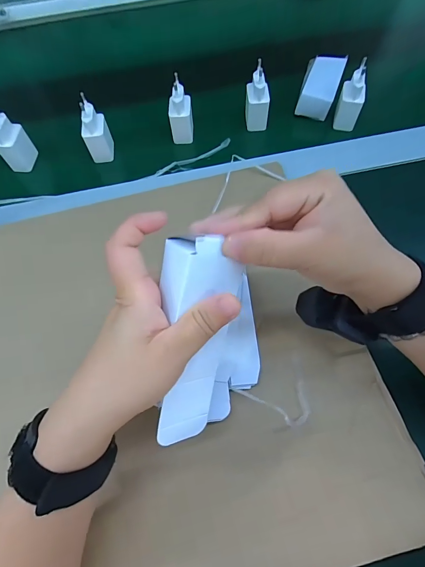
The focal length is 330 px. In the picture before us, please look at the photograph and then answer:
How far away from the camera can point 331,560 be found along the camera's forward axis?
0.256 metres

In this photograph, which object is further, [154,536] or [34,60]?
[34,60]

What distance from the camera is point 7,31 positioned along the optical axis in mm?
606

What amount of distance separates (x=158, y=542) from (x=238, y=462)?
89 mm

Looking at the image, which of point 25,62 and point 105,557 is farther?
point 25,62

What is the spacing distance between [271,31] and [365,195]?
41.2 centimetres

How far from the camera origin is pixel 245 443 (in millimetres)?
308

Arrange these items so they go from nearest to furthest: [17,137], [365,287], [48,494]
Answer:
[48,494]
[365,287]
[17,137]

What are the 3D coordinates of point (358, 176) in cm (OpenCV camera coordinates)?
(26.4, -19.3, 60.4)

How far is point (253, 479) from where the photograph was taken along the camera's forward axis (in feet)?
0.971

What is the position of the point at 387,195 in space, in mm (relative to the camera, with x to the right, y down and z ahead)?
(290, -146, 552)

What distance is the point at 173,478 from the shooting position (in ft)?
0.974

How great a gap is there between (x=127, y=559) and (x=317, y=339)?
24.1 cm

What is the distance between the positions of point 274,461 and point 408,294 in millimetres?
189

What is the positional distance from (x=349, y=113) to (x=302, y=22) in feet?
1.205

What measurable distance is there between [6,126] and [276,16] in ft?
1.911

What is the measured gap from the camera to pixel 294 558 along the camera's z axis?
26.4 cm

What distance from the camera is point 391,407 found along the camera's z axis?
0.293m

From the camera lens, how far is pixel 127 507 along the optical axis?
280 mm

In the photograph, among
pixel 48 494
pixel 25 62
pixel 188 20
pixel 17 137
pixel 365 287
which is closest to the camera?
pixel 48 494

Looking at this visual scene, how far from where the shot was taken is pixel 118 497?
28.2cm

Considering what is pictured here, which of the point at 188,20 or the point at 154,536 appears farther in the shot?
the point at 188,20

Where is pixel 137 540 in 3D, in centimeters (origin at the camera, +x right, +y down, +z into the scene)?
(-6.1, 20.8, 27.0)
